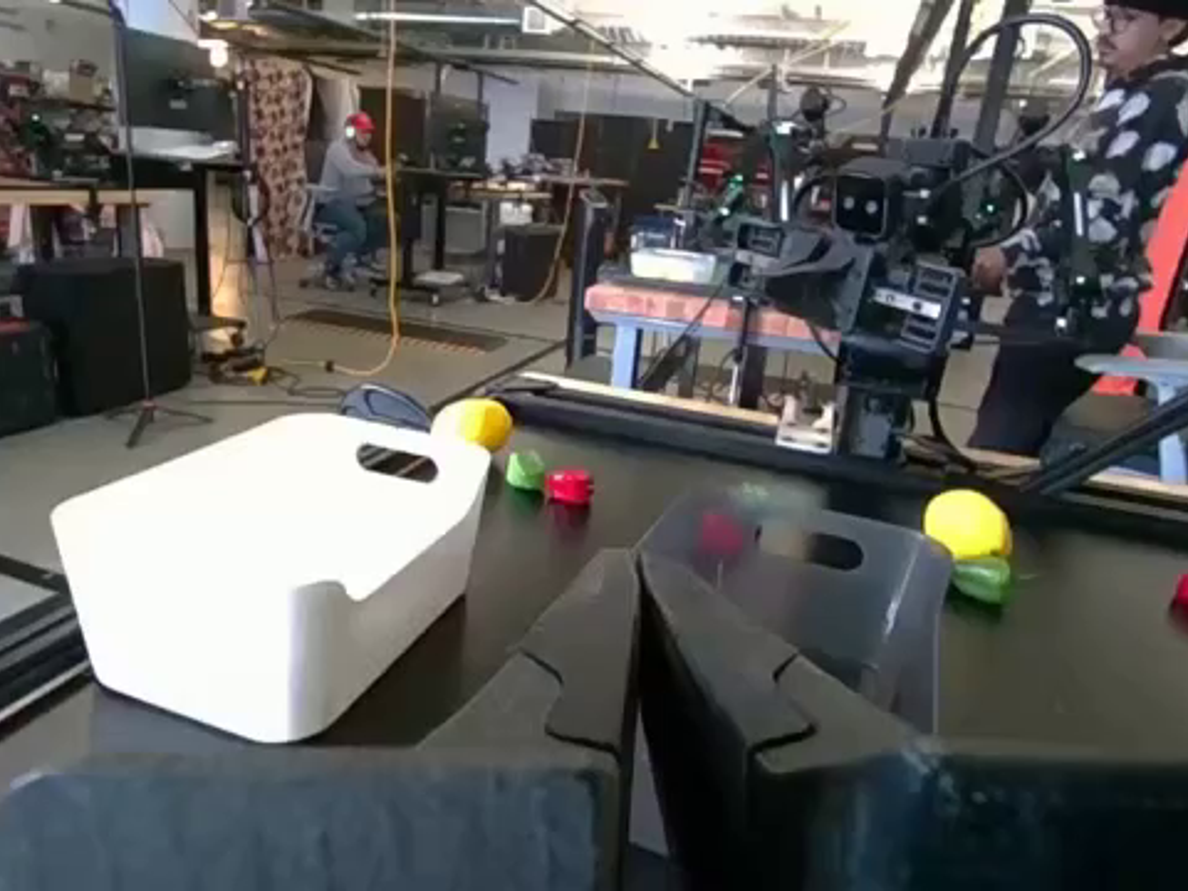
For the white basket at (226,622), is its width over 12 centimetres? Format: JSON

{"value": true}

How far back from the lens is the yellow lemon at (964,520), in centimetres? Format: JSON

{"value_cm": 55.2}

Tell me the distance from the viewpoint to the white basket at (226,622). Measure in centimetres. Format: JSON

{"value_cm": 31.8}

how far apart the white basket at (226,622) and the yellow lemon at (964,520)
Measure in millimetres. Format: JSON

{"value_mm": 471}

